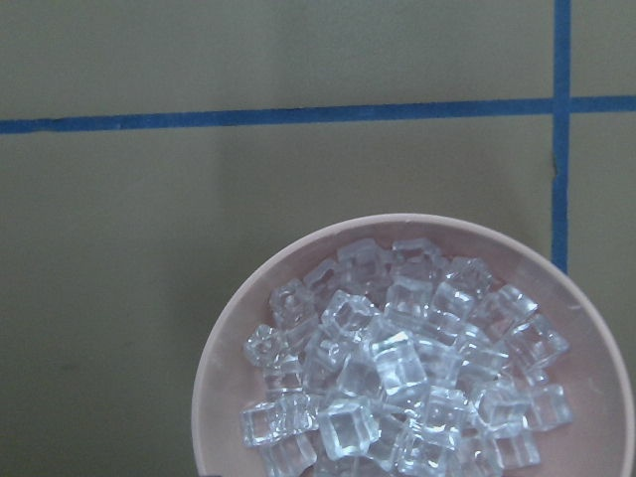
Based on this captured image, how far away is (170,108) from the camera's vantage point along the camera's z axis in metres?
0.310

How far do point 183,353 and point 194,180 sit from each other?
12.1 centimetres

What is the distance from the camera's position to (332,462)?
0.268 metres

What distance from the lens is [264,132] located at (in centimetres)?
30.6

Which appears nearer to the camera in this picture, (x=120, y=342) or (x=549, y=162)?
(x=549, y=162)

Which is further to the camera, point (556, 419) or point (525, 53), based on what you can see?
point (525, 53)

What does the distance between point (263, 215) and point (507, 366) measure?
0.174m

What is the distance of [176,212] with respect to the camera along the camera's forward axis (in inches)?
12.41

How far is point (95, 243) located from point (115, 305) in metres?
0.046

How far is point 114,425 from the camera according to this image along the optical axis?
331 millimetres

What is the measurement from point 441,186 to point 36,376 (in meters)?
0.318

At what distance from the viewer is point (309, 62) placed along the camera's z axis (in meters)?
0.300

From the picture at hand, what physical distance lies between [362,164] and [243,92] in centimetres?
9.2

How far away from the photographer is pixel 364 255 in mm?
257

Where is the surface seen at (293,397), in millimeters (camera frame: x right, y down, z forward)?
(-15, 91, 262)

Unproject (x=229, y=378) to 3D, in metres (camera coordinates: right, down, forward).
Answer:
(-0.049, 0.076, 0.248)

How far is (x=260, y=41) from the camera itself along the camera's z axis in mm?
302

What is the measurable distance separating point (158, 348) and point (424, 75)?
0.847ft

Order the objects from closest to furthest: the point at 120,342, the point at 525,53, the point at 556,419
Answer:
the point at 556,419 < the point at 525,53 < the point at 120,342

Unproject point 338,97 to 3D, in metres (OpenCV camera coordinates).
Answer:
(0.012, -0.091, 0.300)

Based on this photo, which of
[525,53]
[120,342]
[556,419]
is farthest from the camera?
[120,342]

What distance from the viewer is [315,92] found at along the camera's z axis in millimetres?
301

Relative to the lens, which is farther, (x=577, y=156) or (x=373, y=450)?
(x=577, y=156)
